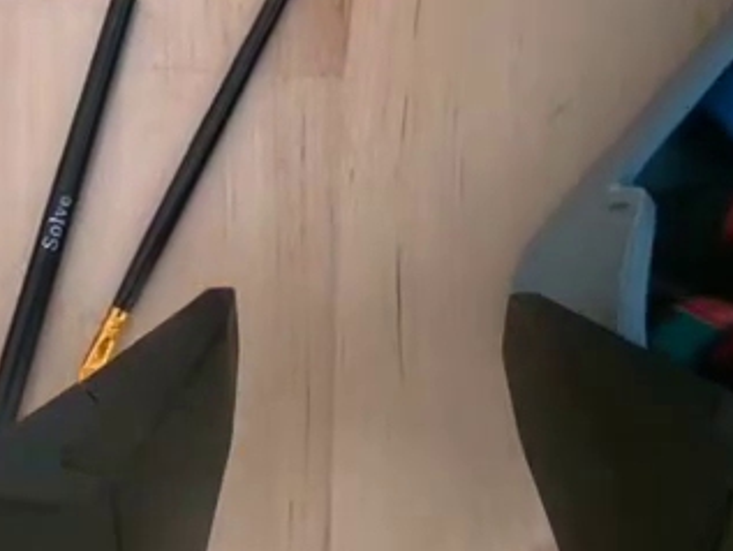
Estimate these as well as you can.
Pixel <181, 188> appears at a camera distance of 16 cm.
Pixel <181, 188> lies at a distance from pixel <662, 503> of about 12 cm.
Relative to the camera, pixel <597, 163> sits at a depth of 17 cm.
In camera coordinates, pixel <486, 392> has a depth of 18 cm.
The camera's distance to pixel <440, 394> comes out to 17 cm.
